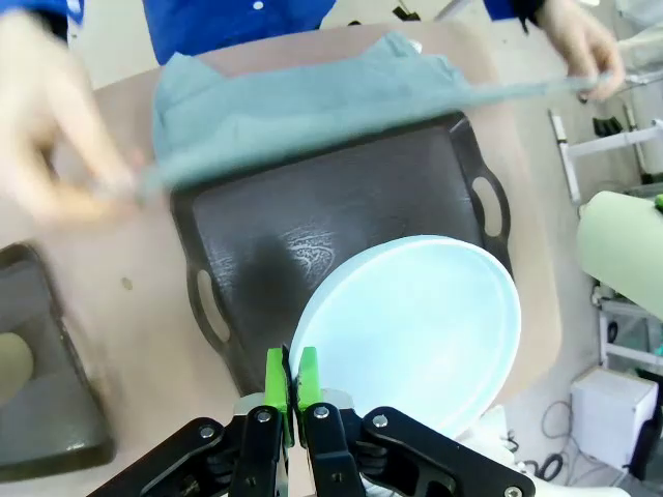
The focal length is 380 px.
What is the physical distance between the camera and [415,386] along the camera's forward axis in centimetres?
18.0

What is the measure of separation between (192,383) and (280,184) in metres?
0.26

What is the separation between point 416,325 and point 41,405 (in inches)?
18.57

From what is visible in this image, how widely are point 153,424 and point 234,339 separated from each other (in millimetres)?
156

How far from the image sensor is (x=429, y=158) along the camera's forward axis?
1.548ft

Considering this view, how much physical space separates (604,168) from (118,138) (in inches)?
93.41

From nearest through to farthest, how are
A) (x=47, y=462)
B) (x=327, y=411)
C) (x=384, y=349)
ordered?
(x=327, y=411), (x=384, y=349), (x=47, y=462)

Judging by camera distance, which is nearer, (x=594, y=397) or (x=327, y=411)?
(x=327, y=411)

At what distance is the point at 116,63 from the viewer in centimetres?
115.5

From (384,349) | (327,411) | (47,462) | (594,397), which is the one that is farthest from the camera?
(594,397)

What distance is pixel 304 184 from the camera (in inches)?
17.01

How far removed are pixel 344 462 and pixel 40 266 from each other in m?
0.43

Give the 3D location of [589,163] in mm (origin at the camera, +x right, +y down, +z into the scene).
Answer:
(1508, -527, 1711)

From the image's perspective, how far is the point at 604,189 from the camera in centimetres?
174.3

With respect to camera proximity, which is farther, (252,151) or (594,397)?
(594,397)

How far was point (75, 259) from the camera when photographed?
37.3 cm

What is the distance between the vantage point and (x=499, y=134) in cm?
50.6

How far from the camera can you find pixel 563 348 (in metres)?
1.70

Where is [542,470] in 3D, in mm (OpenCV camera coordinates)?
(1313, 1287, 1727)

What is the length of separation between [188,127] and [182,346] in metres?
0.25

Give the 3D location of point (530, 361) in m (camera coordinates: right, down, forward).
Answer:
(0.338, 0.172, 0.534)

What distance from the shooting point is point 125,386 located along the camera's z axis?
39.1 cm

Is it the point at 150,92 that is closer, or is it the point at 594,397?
the point at 150,92
